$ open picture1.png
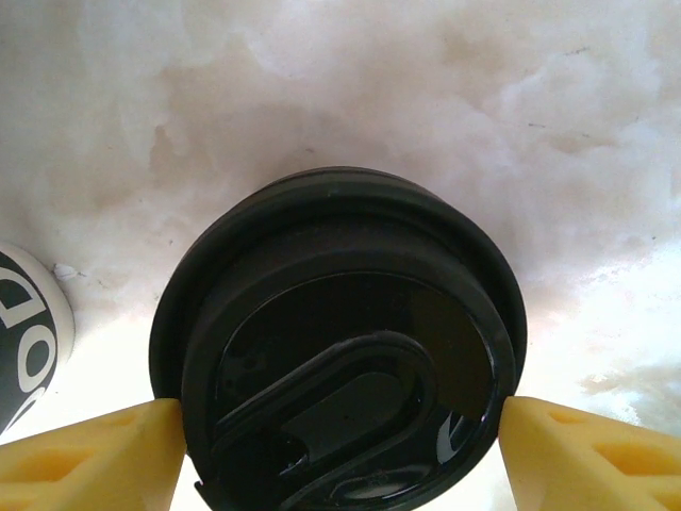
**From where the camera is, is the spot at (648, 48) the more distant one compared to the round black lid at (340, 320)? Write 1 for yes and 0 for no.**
1

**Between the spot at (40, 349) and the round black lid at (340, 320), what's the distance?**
10.2 centimeters

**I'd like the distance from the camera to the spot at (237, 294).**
8.0 centimeters

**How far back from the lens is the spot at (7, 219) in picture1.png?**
13.9 centimeters

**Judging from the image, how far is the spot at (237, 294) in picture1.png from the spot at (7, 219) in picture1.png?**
11.2 centimeters

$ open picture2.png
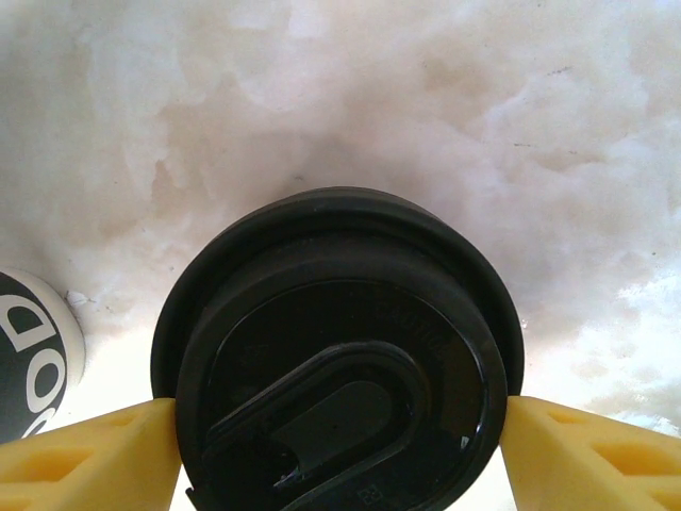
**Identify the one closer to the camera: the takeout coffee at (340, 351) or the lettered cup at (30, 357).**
The takeout coffee

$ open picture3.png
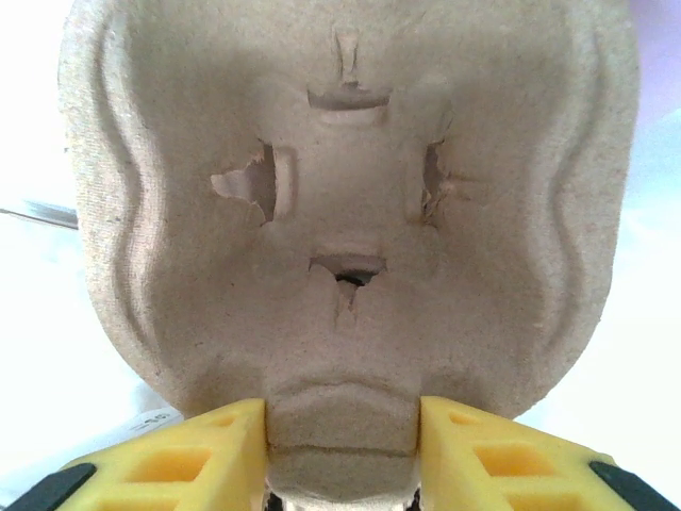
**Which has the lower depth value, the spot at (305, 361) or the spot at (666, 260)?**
The spot at (305, 361)

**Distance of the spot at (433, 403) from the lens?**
8.5 centimeters

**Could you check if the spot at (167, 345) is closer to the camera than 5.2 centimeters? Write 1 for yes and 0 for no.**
0

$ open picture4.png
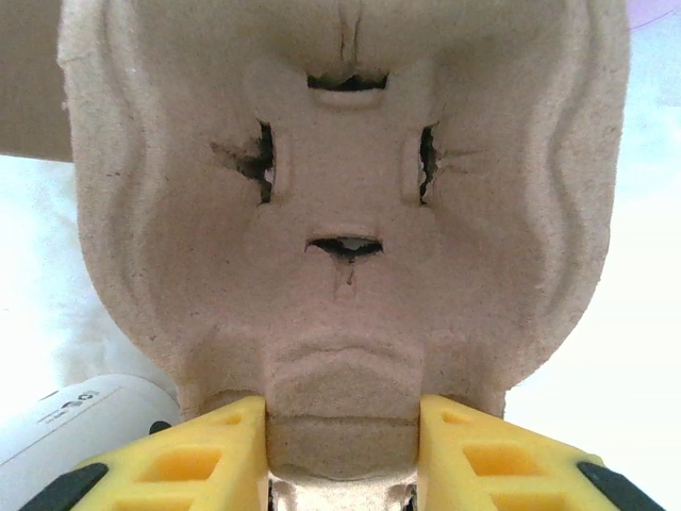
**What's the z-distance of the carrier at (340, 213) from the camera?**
9.8 centimeters

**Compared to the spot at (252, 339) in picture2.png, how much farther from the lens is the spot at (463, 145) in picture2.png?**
4.9 centimeters

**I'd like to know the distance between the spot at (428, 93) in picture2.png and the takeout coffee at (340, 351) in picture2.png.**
9.0 centimeters

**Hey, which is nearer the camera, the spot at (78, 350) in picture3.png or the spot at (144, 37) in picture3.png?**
The spot at (144, 37) in picture3.png

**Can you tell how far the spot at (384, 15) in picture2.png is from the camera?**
13.0 centimeters

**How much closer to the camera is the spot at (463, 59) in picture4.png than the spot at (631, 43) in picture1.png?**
4.2 centimeters

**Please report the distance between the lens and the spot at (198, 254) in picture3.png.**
9.8 centimeters

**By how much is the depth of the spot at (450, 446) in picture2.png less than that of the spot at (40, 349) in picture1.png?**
3.4 centimeters

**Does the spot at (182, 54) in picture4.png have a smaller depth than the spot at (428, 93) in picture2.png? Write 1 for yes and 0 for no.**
1

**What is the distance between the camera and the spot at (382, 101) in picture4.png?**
9.4 centimeters

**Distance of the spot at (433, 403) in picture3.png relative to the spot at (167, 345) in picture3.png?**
5.8 centimeters

